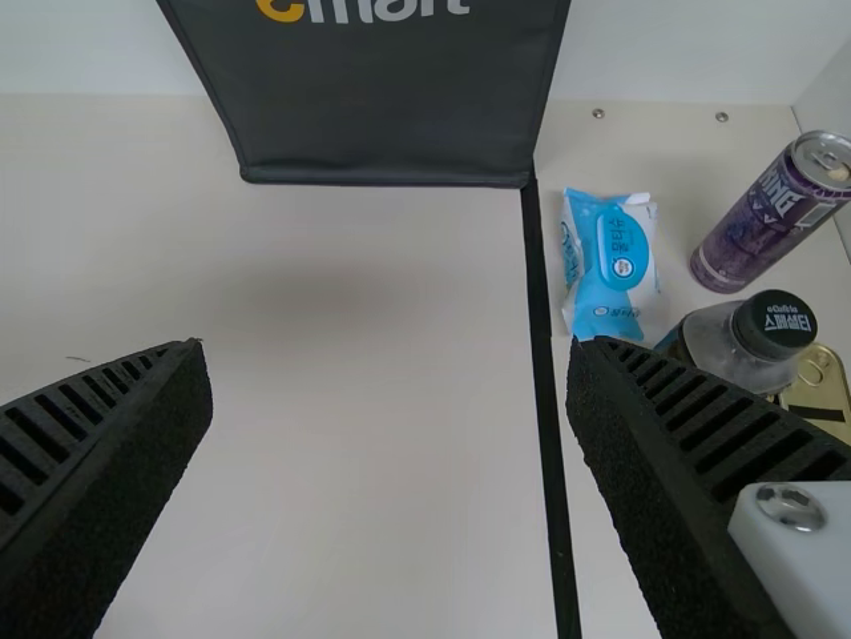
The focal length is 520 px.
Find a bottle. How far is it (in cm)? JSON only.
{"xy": [746, 342], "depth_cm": 30.4}
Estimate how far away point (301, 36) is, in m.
0.389
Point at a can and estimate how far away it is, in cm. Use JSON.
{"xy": [805, 185], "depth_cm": 35.6}
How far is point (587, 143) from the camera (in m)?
0.572
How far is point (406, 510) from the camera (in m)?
0.409
